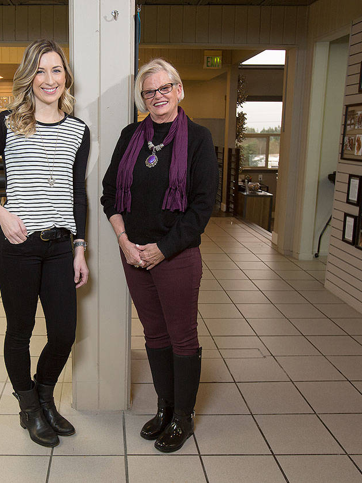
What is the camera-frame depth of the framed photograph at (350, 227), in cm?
410.2
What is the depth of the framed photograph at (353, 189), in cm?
405.9
